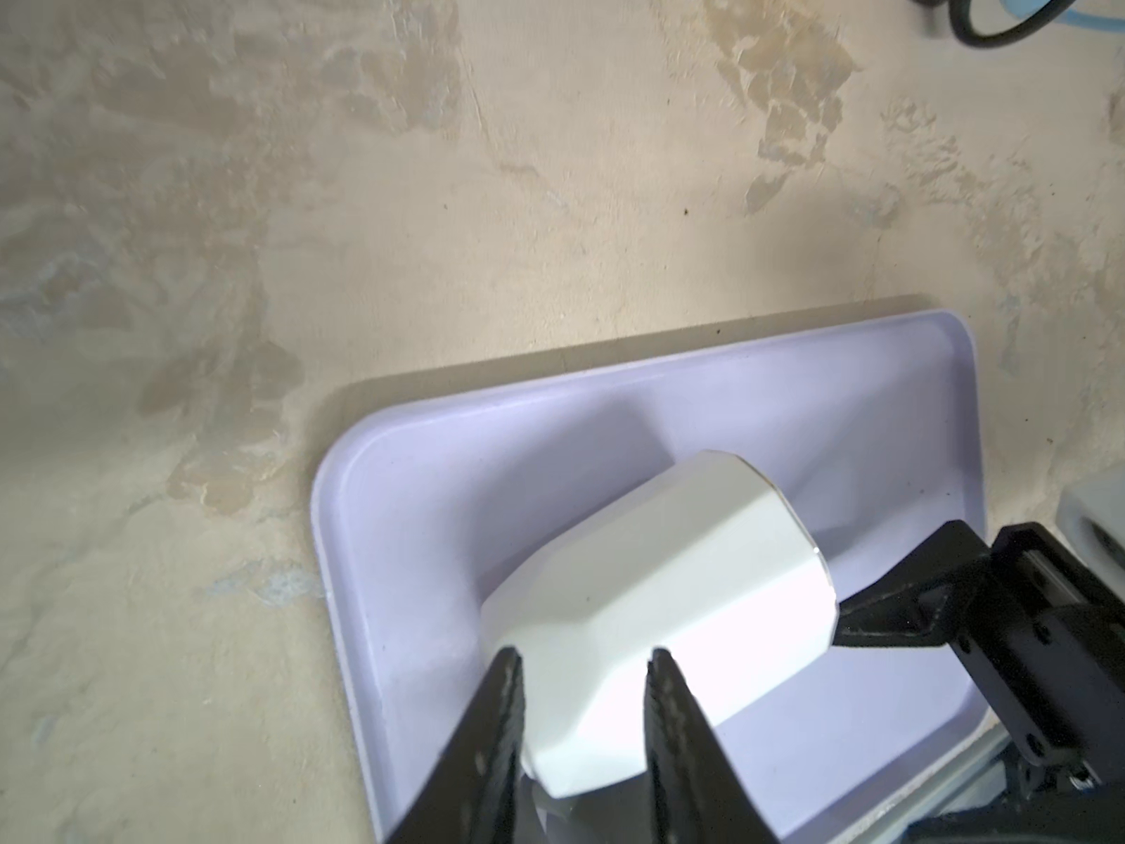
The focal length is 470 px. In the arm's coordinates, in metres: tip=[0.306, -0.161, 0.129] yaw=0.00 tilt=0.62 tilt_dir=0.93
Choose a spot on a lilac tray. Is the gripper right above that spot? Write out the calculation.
Lilac tray: pixel (449, 484)
Going straight down, the gripper lands at: (490, 544)
Gap right in the picture ≈ -0.016 m
Gap up in the picture ≈ 0.024 m
Picture right, in the arm's axes = (cos(yaw), sin(yaw)) = (cos(0.00), sin(0.00)) = (1.000, 0.000)
Picture up, in the arm's axes = (-sin(yaw), cos(yaw)) = (0.000, 1.000)
Move = gap right × picture right + gap up × picture up = -0.016 × (1.000, 0.000) + 0.024 × (0.000, 1.000) = (-0.016, 0.024) m
Goal = tip + move = (0.306, -0.161) + (-0.016, 0.024) = (0.290, -0.137) m
Length of the move = √((-0.016)² + 0.024²) = 0.029 m
Lined up (within 0.02 m)? 0.029 ≥ 0.02, so no
